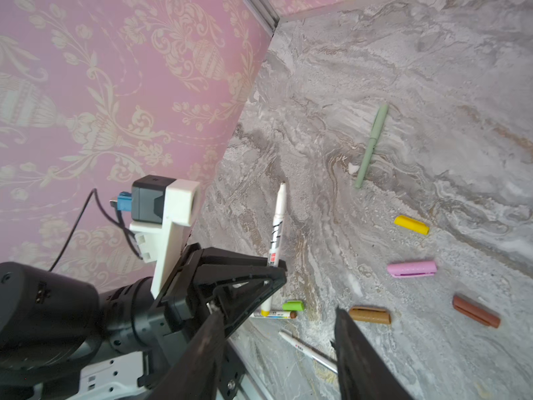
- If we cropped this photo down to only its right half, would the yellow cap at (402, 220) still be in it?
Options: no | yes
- yes
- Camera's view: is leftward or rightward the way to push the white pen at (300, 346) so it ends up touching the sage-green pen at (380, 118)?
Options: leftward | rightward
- rightward
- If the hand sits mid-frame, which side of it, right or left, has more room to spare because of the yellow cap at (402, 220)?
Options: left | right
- left
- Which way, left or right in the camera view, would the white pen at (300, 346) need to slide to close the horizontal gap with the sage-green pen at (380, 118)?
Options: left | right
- right
